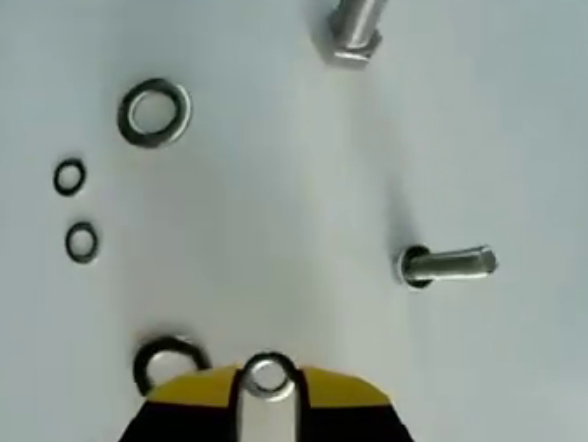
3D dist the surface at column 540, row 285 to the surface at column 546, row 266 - 1.2 centimeters
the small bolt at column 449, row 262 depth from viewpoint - 12.8 centimeters
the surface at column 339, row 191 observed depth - 16.6 centimeters
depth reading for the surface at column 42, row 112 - 15.6 centimeters
